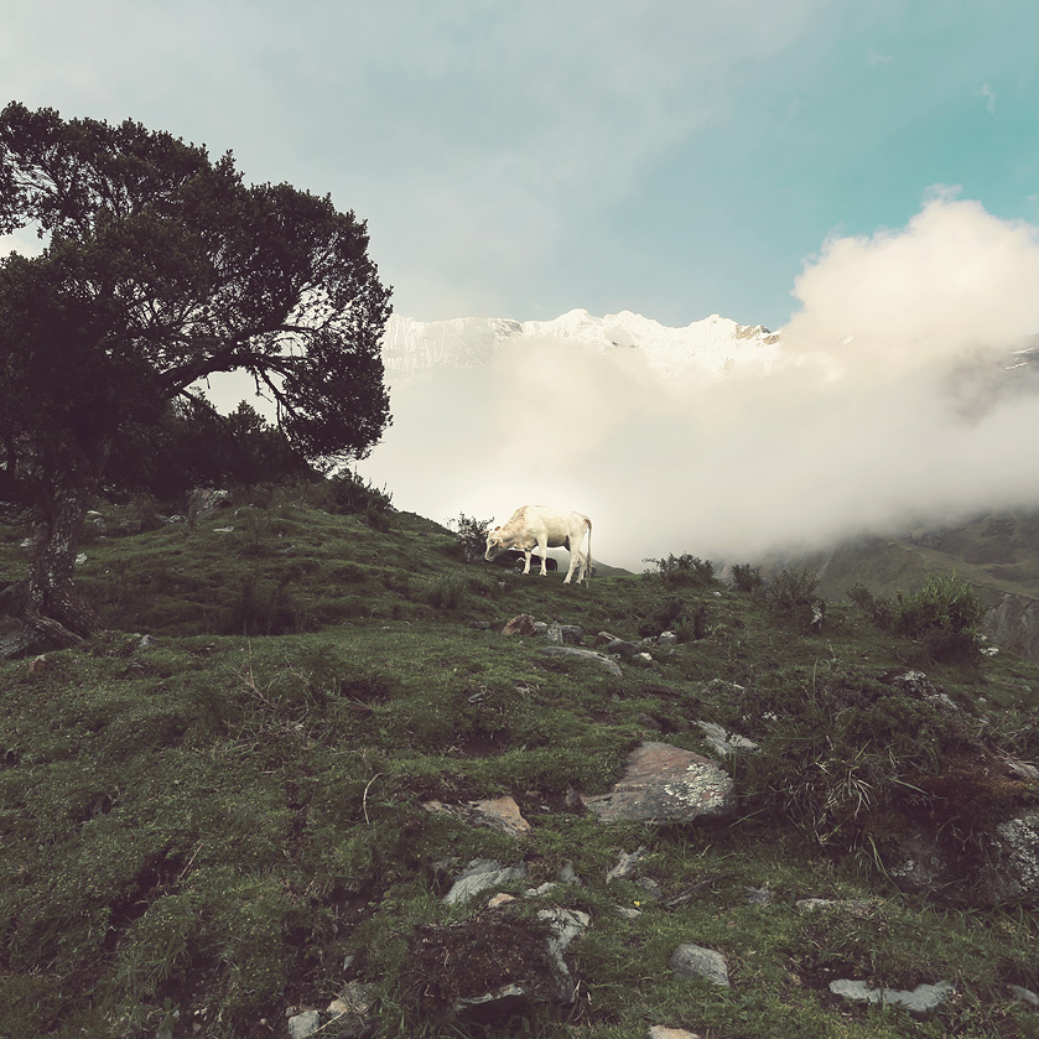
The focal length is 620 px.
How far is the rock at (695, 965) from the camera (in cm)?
392.2
